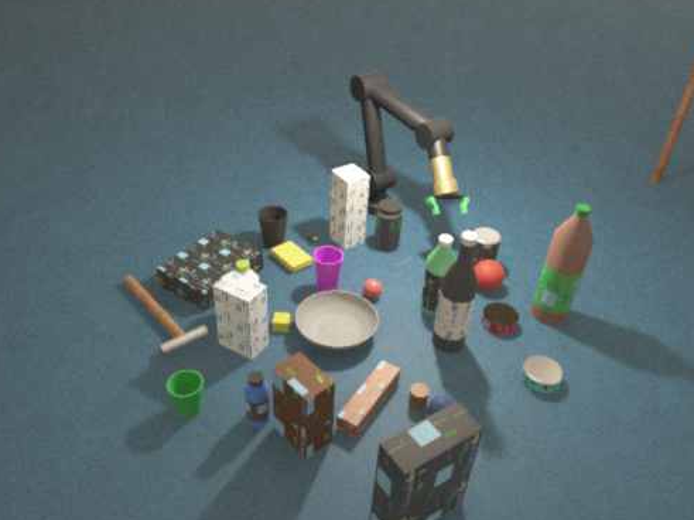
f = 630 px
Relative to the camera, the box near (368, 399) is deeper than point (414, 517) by 0.23m.
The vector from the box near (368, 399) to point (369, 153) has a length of 0.80m.
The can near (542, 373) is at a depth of 1.35m.
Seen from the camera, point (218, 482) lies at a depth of 1.14m.
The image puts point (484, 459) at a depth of 1.21m.
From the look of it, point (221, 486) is 1.13m from the camera.
